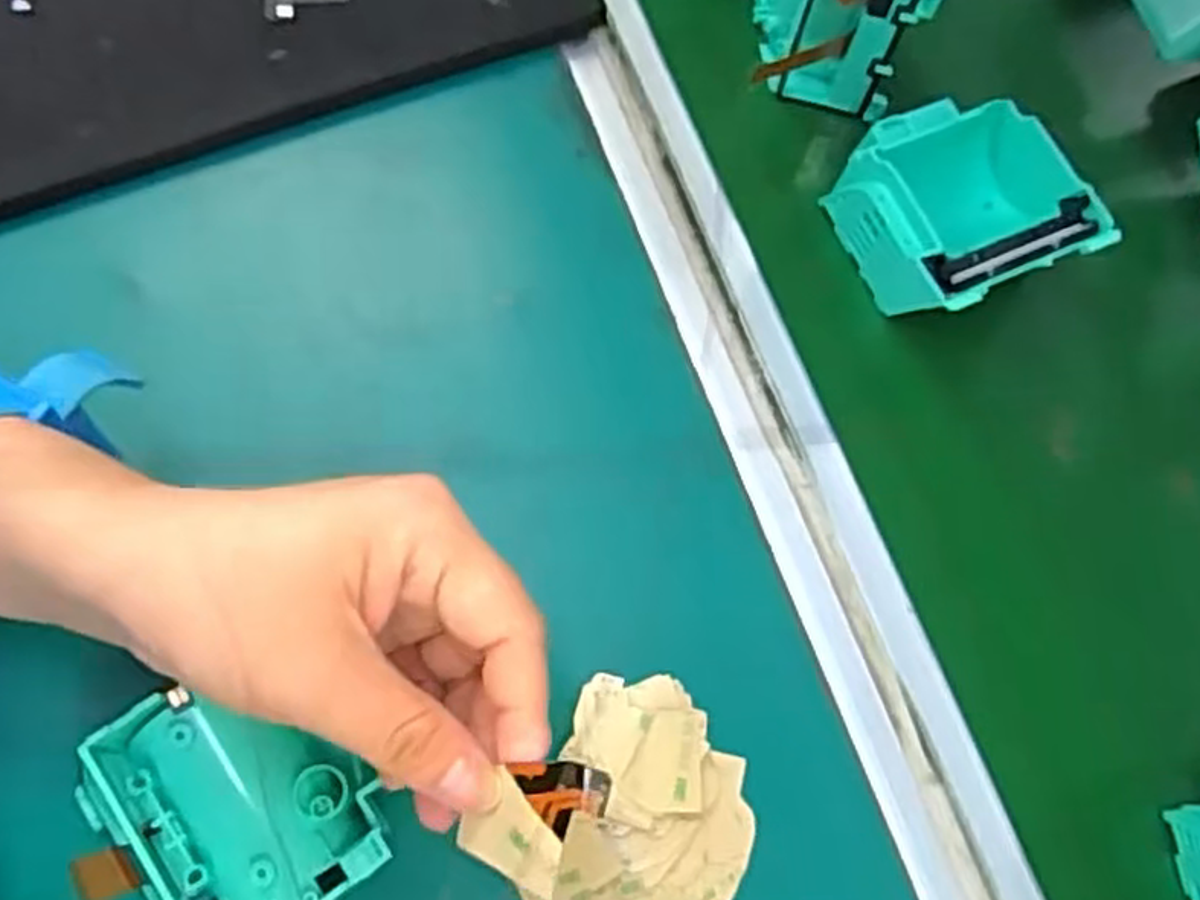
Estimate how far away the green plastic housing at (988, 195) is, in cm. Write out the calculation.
Endpoints: (842, 247), (1063, 151)
Real size ≈ 8.8 cm
Size in pixels = √((1063 - 842)² + (247 - 151)²) = 241 px
Focal length ≈ 1030 px
Depth = focal length · real size / size in pixels = 1030 · 8.8 / 241 = 37.6 cm
